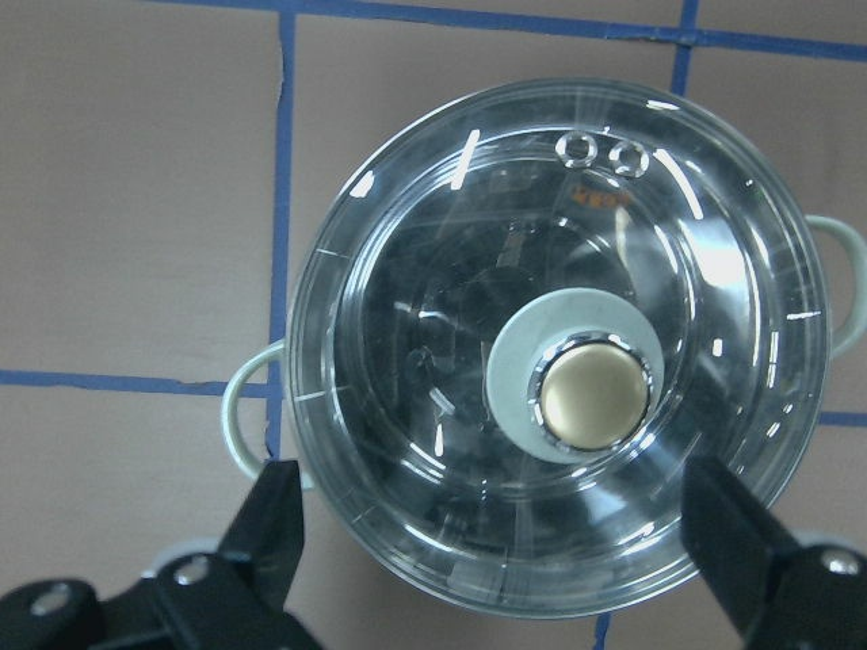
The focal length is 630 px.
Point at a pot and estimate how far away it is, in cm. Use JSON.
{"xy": [561, 297], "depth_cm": 24.0}
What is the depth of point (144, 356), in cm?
40.7
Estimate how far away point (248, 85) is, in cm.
38.1
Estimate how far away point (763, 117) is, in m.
0.397
